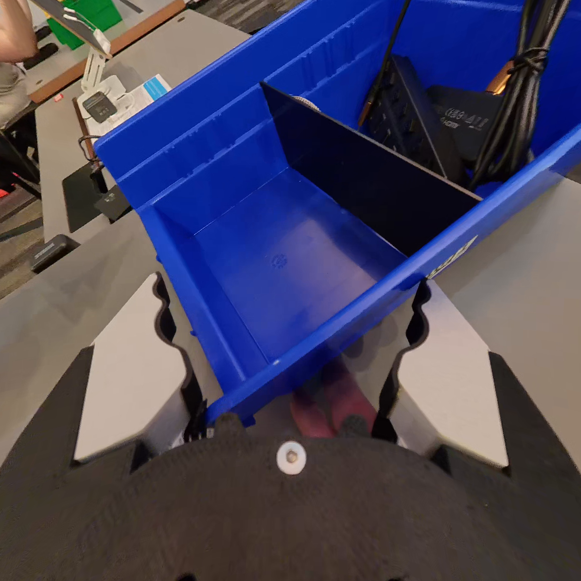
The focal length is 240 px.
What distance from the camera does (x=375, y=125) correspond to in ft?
0.742

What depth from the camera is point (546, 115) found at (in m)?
0.167

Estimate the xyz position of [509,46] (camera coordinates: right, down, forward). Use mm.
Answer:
(146, -162, 162)

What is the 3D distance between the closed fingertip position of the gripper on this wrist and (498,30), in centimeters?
21.1

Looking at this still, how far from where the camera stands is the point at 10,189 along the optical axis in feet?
4.363

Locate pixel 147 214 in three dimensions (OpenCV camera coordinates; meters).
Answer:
(-0.121, -0.065, 0.206)

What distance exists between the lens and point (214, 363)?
13.3cm

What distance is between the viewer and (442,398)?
6.6 centimetres

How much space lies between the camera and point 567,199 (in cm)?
17.4

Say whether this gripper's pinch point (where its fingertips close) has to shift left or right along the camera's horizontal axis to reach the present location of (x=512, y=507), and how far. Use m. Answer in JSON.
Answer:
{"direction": "right", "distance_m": 0.042}

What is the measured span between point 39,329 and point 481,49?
46.3 centimetres

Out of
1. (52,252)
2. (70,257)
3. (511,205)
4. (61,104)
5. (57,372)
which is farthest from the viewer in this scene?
(61,104)

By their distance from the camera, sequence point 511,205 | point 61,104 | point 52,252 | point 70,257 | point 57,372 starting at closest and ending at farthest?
point 511,205 < point 57,372 < point 70,257 < point 52,252 < point 61,104

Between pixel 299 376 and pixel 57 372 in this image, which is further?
pixel 57 372

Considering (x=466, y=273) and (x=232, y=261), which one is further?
(x=232, y=261)

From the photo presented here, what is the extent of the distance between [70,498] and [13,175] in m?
1.942

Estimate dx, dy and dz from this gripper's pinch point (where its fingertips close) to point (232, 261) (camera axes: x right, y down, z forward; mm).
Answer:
(-54, -12, 72)

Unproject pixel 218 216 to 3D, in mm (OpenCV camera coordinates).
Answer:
(-74, -76, 251)

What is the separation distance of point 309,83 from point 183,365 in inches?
10.02

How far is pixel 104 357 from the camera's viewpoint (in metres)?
0.076

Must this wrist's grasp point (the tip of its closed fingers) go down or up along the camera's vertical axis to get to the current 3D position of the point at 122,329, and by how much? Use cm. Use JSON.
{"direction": "down", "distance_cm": 2.9}

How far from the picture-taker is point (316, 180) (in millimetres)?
223

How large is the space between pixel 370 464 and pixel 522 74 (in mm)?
184

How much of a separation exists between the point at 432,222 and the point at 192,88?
0.635ft

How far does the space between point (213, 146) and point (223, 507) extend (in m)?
0.239

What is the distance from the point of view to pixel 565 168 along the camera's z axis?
5.51 inches

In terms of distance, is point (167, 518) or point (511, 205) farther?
point (511, 205)
